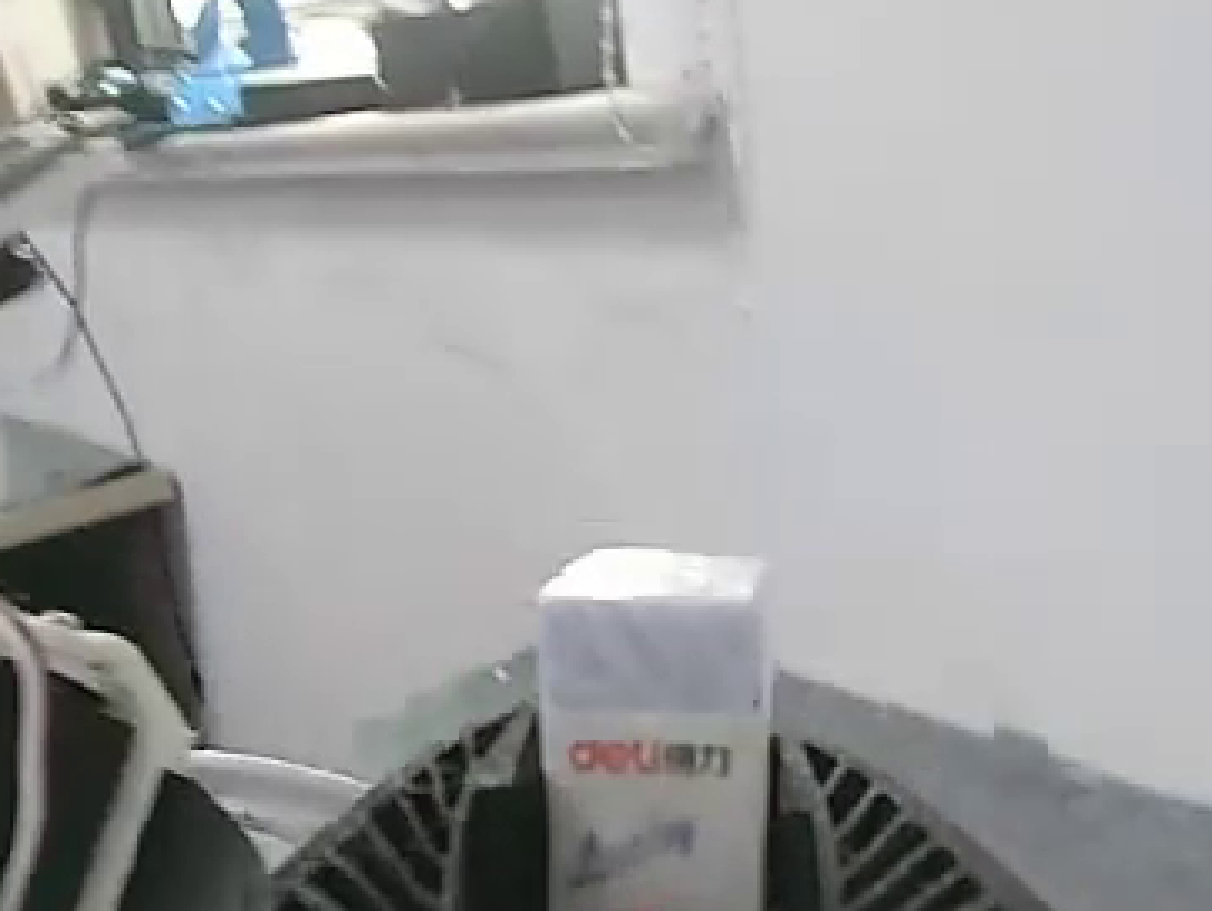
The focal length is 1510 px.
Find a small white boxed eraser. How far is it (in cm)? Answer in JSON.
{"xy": [651, 631], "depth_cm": 11.5}
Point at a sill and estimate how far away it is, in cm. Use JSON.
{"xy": [426, 128], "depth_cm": 71.3}
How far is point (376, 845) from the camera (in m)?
0.105
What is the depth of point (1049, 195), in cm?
51.5
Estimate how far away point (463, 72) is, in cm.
71.9
